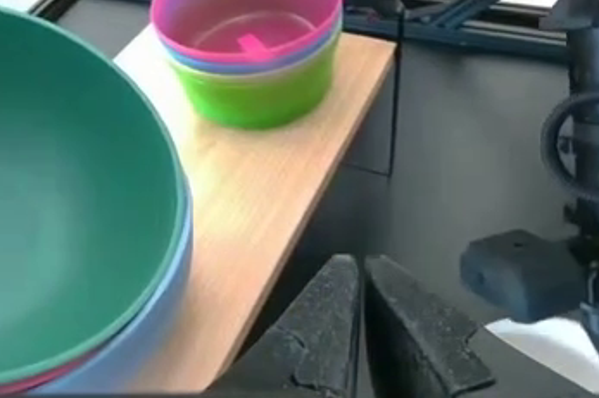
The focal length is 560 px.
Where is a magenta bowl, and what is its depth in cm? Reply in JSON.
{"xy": [247, 9], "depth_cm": 37.9}
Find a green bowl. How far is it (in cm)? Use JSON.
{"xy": [256, 100], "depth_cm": 33.1}
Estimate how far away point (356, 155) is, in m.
0.52
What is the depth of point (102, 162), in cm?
25.6
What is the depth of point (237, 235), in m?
0.30
